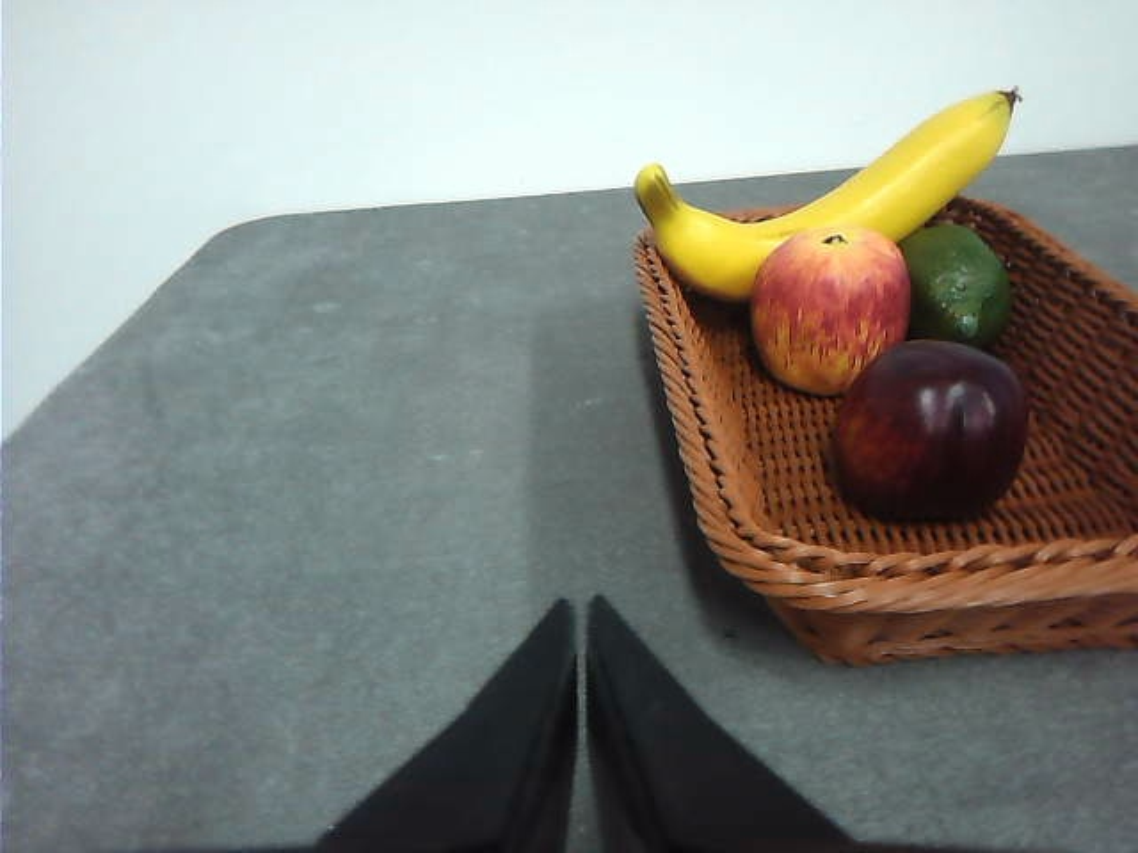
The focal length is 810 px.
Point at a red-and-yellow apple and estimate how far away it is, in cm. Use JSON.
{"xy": [827, 306], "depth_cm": 33.9}
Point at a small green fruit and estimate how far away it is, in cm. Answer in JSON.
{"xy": [961, 283], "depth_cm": 36.0}
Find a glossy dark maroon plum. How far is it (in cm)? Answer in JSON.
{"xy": [929, 429], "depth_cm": 26.2}
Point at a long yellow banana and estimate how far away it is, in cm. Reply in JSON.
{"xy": [836, 194], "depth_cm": 40.6}
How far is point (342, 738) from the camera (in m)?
0.247
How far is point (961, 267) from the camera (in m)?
0.364
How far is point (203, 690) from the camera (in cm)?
26.5
